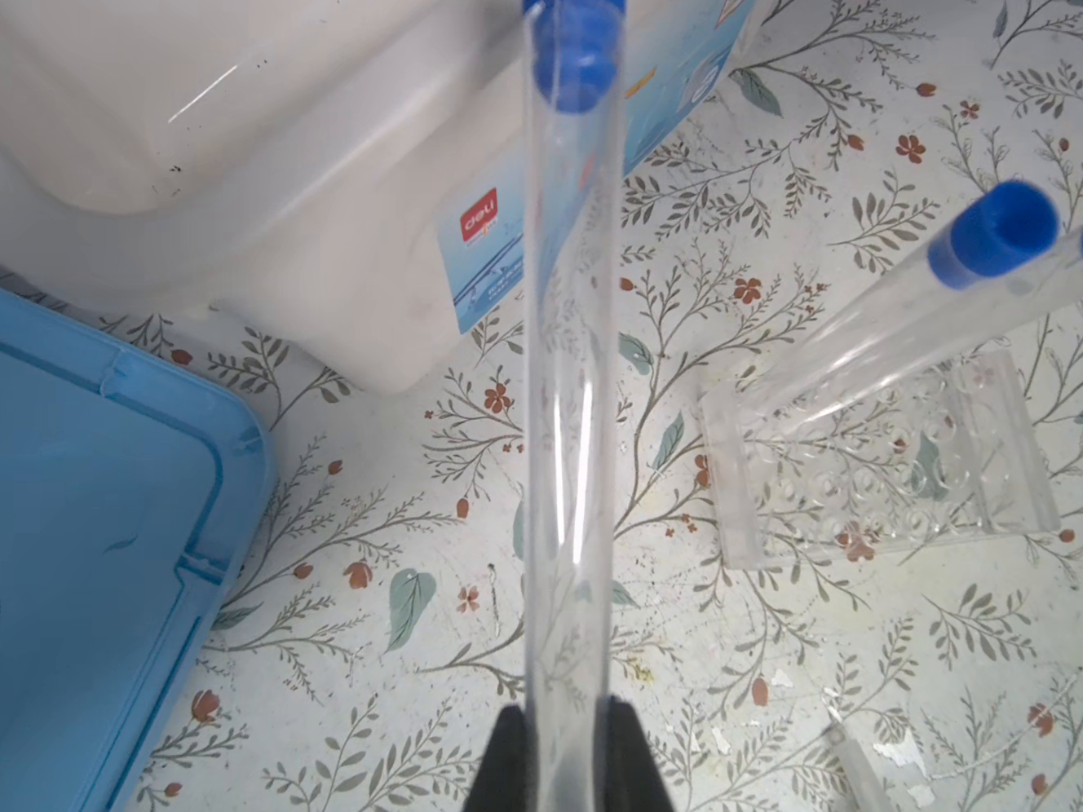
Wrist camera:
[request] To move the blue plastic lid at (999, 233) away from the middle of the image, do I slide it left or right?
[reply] right
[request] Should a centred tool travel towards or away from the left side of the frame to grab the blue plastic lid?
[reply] away from
